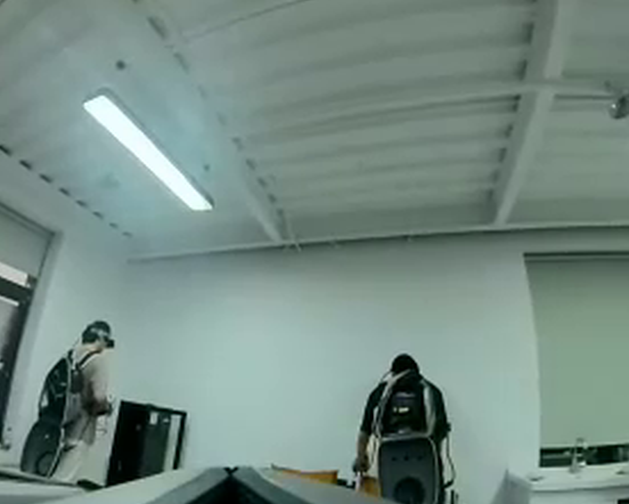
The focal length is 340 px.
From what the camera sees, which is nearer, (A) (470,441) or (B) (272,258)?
(A) (470,441)

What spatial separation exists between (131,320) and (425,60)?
11.265ft

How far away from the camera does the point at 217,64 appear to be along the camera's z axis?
5.560 feet

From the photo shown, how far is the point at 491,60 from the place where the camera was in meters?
1.649

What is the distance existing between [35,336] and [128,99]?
2192 millimetres

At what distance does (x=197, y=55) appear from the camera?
5.338 feet

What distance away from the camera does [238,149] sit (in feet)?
7.549

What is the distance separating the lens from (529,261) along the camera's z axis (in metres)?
2.786

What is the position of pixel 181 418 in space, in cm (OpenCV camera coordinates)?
(-111.4, 144.1, 259.0)

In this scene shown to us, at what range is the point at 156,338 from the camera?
10.212 feet

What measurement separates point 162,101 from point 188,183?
1.721ft

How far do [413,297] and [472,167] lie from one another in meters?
1.063

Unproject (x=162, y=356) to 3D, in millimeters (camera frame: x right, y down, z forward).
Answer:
(-1455, 1016, 3012)

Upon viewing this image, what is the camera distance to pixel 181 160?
2376 mm

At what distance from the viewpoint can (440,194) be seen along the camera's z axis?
2704mm

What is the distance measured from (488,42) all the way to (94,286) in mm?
3661

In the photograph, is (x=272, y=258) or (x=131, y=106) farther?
(x=272, y=258)

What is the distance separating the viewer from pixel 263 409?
261.0 cm

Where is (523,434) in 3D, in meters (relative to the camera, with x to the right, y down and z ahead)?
(1.521, 1.202, 2.136)

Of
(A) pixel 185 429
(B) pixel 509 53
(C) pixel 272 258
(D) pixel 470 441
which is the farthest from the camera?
(C) pixel 272 258

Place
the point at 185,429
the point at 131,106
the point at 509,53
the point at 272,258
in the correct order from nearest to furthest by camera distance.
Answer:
the point at 509,53, the point at 131,106, the point at 185,429, the point at 272,258

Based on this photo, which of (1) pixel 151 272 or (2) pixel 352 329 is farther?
(1) pixel 151 272

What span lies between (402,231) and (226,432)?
2204mm
